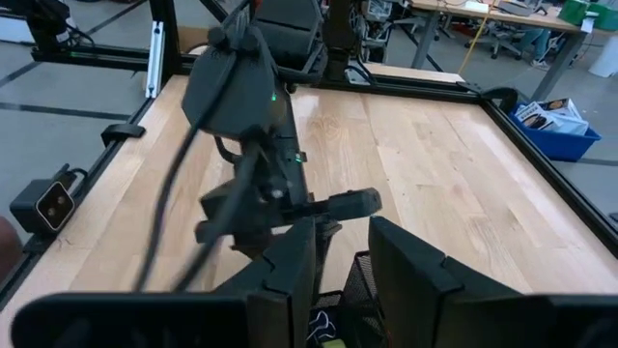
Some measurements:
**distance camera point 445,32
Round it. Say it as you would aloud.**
four hundred two centimetres

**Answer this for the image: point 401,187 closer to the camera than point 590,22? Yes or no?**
yes

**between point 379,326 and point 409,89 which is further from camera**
point 409,89

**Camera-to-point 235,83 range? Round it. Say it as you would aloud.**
twenty-two centimetres

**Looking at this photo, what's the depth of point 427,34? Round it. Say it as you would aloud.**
two hundred thirty-eight centimetres

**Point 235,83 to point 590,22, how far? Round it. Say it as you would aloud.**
two hundred seventy-five centimetres

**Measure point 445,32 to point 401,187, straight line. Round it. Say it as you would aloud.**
four hundred thirty centimetres

